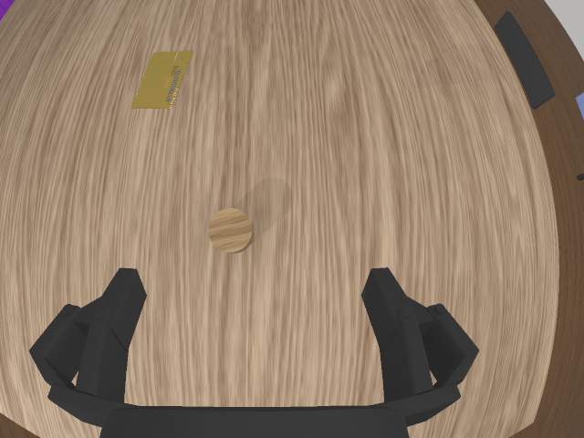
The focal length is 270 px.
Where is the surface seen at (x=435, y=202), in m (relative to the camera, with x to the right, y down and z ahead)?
(0.150, -0.017, 0.255)

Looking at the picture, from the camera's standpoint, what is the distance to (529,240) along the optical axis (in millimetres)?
261

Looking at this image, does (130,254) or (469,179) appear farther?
(469,179)

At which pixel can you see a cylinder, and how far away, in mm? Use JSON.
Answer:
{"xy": [231, 231], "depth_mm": 213}

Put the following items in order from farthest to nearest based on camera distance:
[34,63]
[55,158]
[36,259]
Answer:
[34,63], [55,158], [36,259]

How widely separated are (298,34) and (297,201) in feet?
0.692

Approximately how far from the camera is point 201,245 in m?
0.231

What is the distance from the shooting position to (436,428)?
217mm

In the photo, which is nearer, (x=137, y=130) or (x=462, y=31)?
(x=137, y=130)

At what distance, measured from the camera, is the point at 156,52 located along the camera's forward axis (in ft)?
0.857

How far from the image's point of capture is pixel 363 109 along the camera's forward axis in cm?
26.5

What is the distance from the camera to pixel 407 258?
0.799 feet

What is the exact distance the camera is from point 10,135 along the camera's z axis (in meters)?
0.230

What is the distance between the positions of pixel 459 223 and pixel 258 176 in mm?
215

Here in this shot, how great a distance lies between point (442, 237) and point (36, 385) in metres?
0.512

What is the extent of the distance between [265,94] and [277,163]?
0.079 meters

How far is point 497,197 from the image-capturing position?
26.4 centimetres

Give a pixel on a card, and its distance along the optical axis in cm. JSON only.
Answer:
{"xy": [161, 80], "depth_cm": 25.5}

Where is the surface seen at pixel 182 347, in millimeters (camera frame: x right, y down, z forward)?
(-98, 119, 215)
